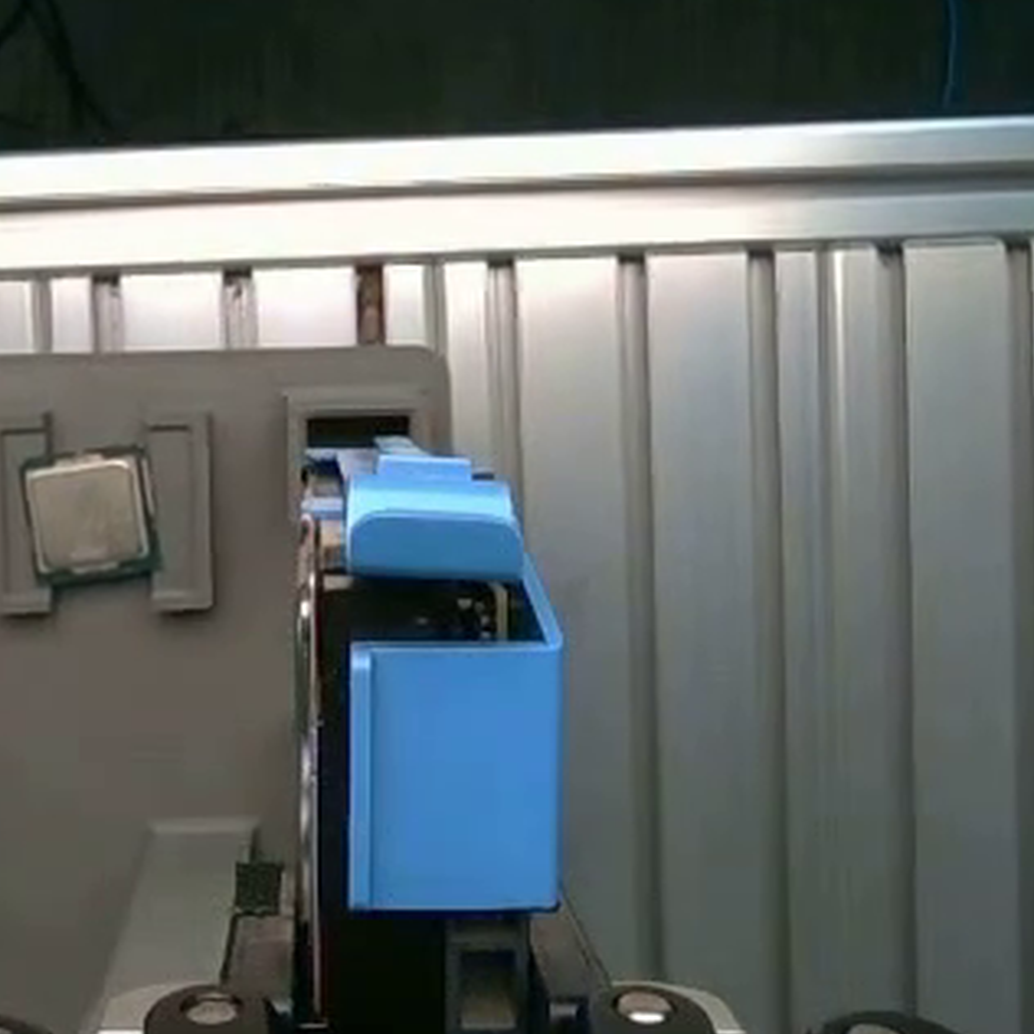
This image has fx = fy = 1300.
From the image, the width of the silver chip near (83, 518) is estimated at 4 cm.
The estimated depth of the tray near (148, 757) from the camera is 39 cm.
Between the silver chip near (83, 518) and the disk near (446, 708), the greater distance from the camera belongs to the silver chip.
